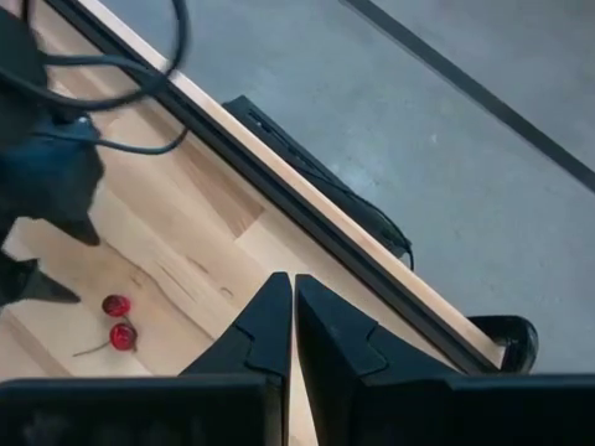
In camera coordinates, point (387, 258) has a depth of 0.4m.
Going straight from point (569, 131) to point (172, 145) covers 1.7m.
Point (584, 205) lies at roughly 1.5m from the camera.
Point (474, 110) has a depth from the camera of 1.5m.
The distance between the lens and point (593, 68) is 1.7m.
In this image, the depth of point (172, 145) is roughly 0.4m.
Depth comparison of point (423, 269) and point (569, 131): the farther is point (569, 131).
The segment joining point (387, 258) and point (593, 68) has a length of 1.9m.
